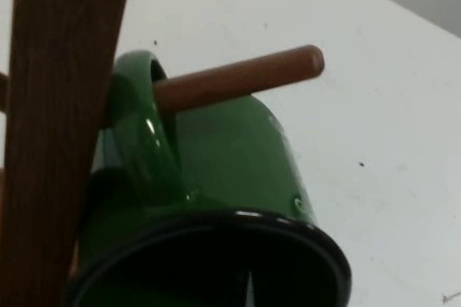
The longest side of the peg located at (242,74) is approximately 0.047 m.
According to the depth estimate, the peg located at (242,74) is 0.175 m from the camera.
